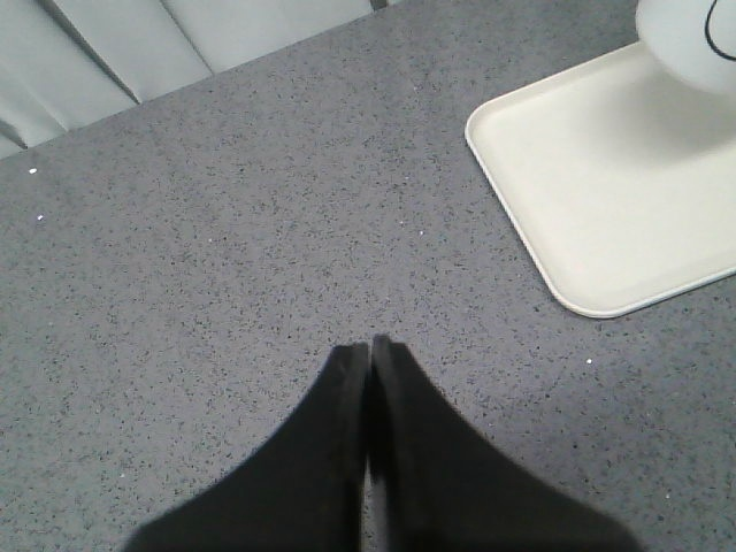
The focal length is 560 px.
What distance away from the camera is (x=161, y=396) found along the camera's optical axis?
1.415 feet

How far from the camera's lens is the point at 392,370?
0.104 meters

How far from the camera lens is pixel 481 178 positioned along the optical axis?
463 millimetres

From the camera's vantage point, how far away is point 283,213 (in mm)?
498

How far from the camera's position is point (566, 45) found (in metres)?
0.518

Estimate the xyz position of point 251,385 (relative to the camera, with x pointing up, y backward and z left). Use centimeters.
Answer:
(-10.0, -41.6, 8.7)

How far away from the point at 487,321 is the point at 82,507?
0.313m

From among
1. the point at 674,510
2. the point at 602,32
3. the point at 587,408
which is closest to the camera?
the point at 674,510

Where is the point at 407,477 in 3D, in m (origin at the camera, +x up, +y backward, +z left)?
(-0.028, -0.070, -0.005)

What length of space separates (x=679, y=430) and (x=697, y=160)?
0.201 m

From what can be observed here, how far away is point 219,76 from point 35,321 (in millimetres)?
313

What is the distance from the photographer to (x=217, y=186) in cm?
53.7

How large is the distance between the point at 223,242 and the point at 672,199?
35.8 centimetres

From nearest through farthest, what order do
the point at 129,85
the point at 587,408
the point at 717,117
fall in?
the point at 587,408
the point at 717,117
the point at 129,85

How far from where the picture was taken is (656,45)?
1.079ft

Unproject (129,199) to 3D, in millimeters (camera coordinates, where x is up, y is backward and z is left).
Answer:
(50, -558, 236)

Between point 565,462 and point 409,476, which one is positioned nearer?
point 409,476

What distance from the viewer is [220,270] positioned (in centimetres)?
48.2

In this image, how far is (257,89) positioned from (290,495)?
581mm

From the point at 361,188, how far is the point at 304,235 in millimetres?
65

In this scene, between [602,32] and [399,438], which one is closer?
[399,438]

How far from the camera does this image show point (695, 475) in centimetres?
31.6

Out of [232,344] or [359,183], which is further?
[359,183]
